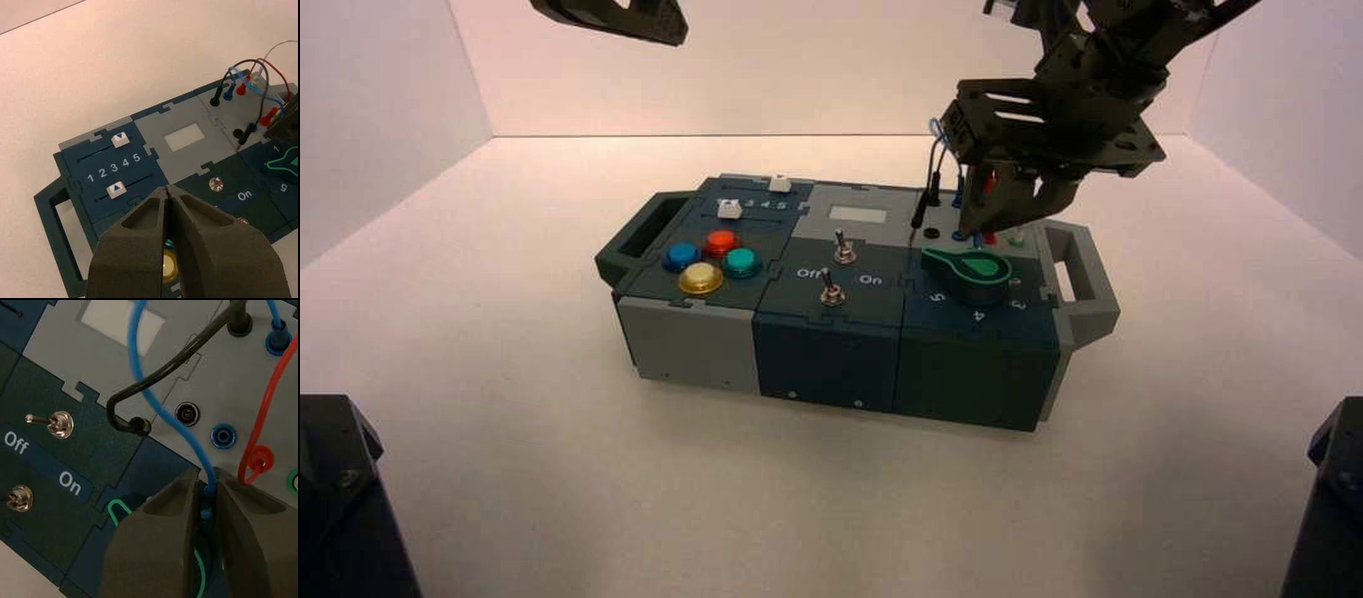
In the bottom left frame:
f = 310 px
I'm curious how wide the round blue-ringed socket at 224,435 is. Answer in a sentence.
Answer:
From the image, the width of the round blue-ringed socket at 224,435 is estimated at 0.5 in.
